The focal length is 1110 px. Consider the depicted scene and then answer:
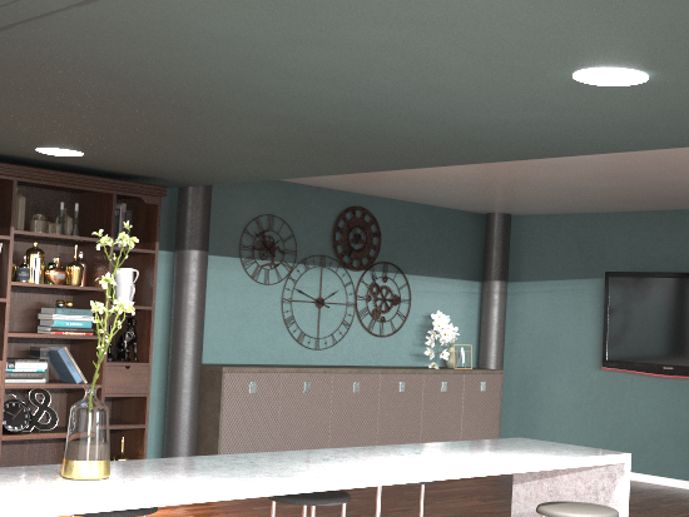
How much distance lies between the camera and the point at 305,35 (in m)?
3.36

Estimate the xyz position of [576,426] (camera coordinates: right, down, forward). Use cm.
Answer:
(199, 144, 933)

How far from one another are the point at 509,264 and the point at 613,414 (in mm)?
1762

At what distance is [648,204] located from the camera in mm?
8556

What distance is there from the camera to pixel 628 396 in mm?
8958

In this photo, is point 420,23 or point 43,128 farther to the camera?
point 43,128

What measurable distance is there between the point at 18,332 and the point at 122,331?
749 mm

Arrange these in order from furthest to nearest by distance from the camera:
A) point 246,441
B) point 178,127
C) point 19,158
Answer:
point 246,441, point 19,158, point 178,127

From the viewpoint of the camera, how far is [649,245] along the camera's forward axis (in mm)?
8930

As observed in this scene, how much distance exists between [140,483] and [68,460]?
22 cm

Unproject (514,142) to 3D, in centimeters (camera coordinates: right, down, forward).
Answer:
(76, -52, 496)

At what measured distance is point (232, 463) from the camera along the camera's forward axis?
3715mm

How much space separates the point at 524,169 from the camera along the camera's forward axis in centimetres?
713

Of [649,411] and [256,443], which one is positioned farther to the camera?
[649,411]

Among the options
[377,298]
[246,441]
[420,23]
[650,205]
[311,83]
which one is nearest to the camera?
[420,23]

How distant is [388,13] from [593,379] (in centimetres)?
672

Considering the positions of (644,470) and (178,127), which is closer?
(178,127)

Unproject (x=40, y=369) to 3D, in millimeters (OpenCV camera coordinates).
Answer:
(-1811, 675, 6874)

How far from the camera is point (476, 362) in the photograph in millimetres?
10040

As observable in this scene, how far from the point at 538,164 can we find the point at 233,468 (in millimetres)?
3836

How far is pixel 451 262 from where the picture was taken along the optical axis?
9829 millimetres

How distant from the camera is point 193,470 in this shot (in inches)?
139

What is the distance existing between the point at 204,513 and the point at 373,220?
3.31 meters
